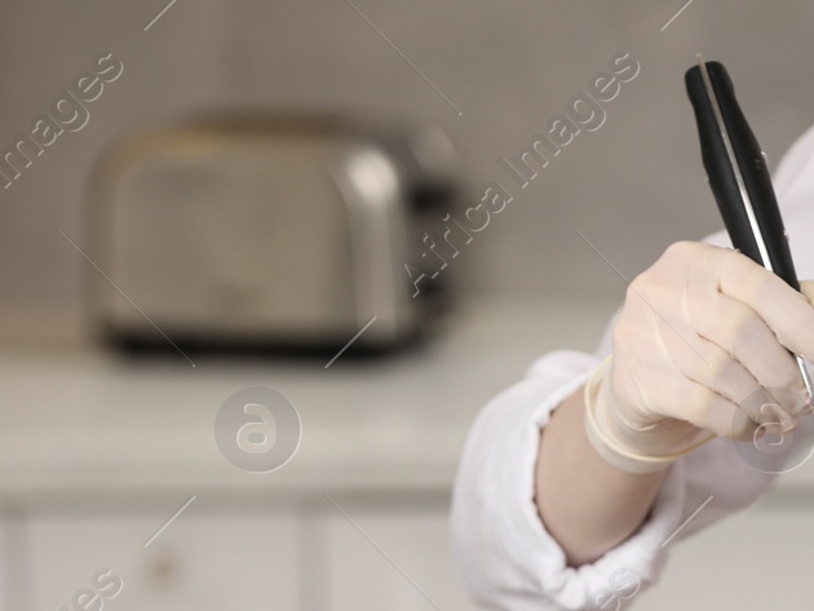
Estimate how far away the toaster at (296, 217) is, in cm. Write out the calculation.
Opposite edges: (86, 231), (452, 231)
Real size: about 29.8 cm
Size in pixels = 452 - 86 = 366 px
Focal length: about 5470 px
Distance from the camera = focal length * real size / size in pixels = 5470 * 29.8 / 366 = 445.4 cm
